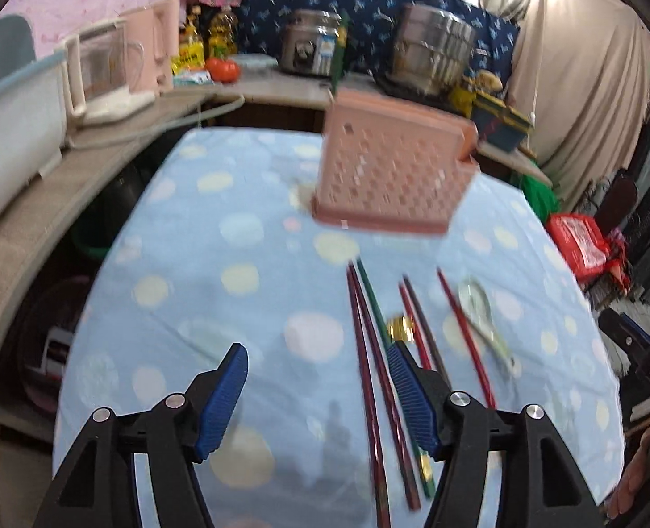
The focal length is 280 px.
(1) Estimate how far from the lens the spot at (382, 179) is. I need it in centimeters. Just the number.
Solution: 27.6
(2) depth from camera for the spot at (268, 82)
I need it in centimeters. Just the number.
Solution: 68.7
(3) am i right that the spot at (100, 255) is further from camera than the spot at (472, 246)
Solution: Yep
(4) Tell me the distance between the camera and the spot at (495, 388). I need it in centimeters. Just the number.
Solution: 20.6
(5) Which is the more distant of the spot at (439, 90) and the spot at (123, 76)?
Solution: spot at (439, 90)
